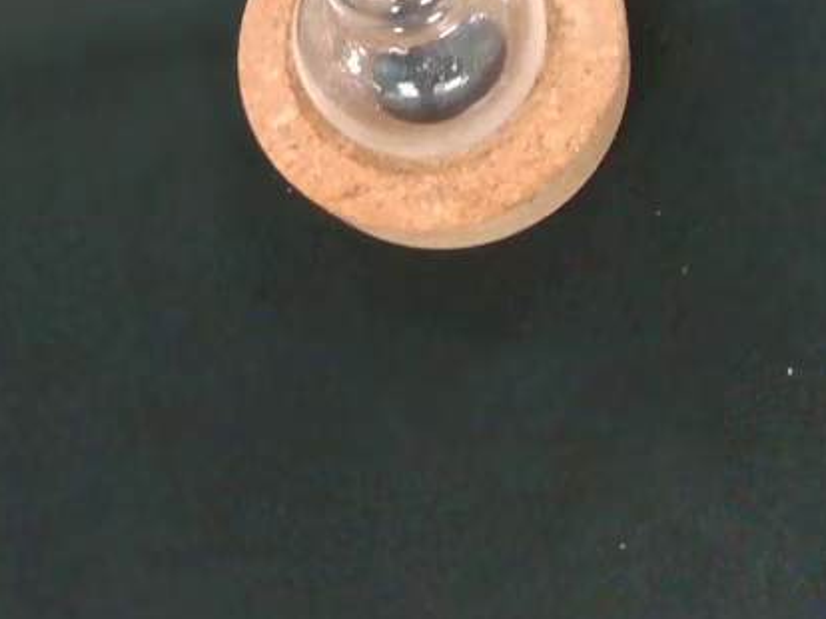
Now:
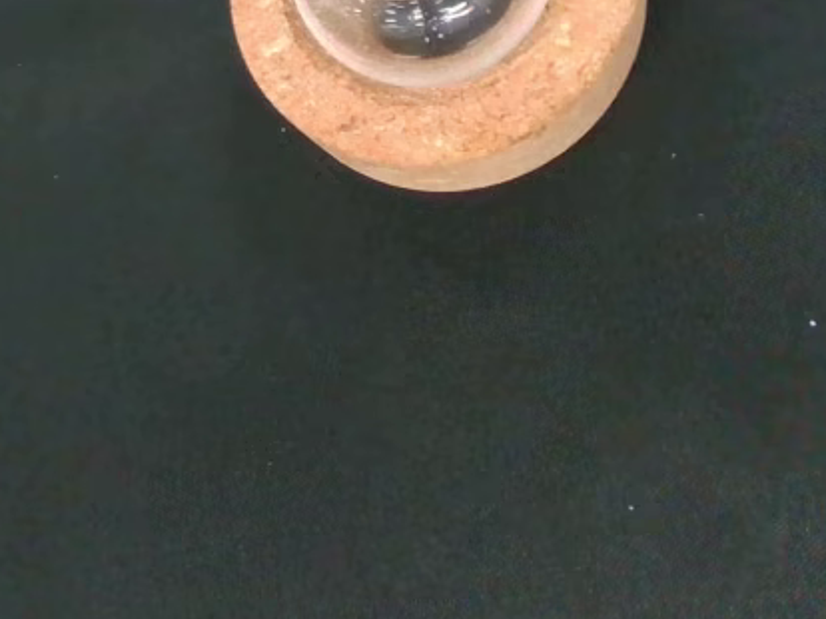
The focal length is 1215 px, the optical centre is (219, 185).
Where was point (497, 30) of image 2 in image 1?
[490, 103]
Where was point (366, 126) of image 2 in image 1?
[368, 194]
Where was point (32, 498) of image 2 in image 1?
[56, 541]
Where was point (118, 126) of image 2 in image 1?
[132, 185]
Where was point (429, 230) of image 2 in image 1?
[429, 284]
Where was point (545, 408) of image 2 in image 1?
[541, 452]
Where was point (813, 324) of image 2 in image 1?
[790, 372]
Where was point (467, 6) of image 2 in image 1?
[461, 79]
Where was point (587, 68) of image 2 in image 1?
[574, 140]
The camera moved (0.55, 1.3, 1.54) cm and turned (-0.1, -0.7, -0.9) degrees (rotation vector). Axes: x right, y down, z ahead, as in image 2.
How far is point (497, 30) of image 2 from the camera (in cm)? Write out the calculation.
Same point in image 1: (490, 103)
Lens distortion: small
With the camera's turn undone = (490, 103) rotated by (0.1, 0.7, 0.9) degrees = (507, 105)
Disparity in y = 105 - 30 = 75 px
Pixels from centre = 105 - 185 = -80 px
Depth = (focal length · move down - pixels from centre · move ahead) / disparity = (1215 · 1.3 - (-80) · 1.54) / 75 = (1579.5 - (-123.2)) / 75 = 1702.7 / 75 = 22.7 cm
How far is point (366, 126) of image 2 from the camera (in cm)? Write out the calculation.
Same point in image 1: (368, 194)
Lens distortion: small
With the camera's turn undone = (368, 194) rotated by (0.1, 0.7, 0.9) degrees = (383, 194)
Disparity in y = 194 - 126 = 68 px
Pixels from centre = 194 - 185 = 9 px
Depth = (focal length · move down - pixels from centre · move ahead) / disparity = (1215 · 1.3 - 9 · 1.54) / 68 = (1579.5 - 13.86) / 68 = 1565.64 / 68 = 23.0 cm
